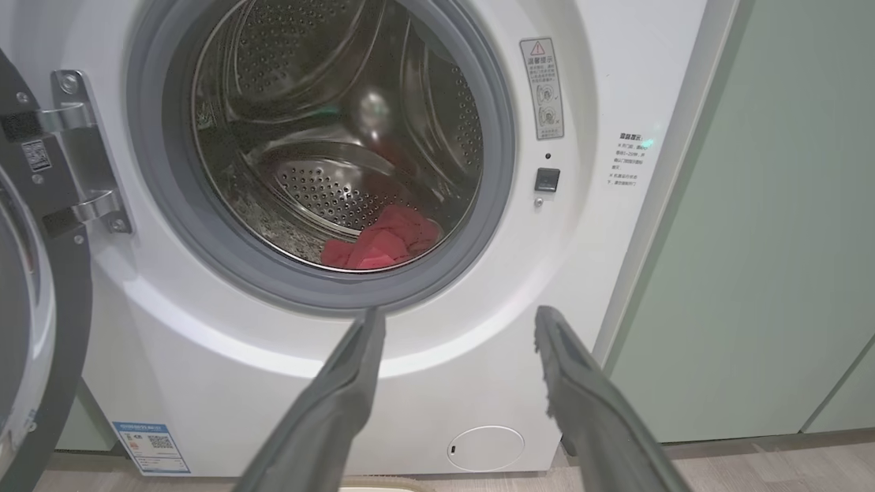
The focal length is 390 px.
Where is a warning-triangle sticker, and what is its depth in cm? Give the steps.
Location: (541, 87)
Edges: (535, 39), (553, 139)
Size in the image = sqrt((553 - 535)^2 + (139 - 39)^2) = 102 px
Physical size: about 8.2 cm
Depth = focal length * physical size / size in the image = 390 * 8.2 / 102 = 31.4 cm
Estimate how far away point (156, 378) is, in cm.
44.0
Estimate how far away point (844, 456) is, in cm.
72.1
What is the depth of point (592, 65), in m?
0.307
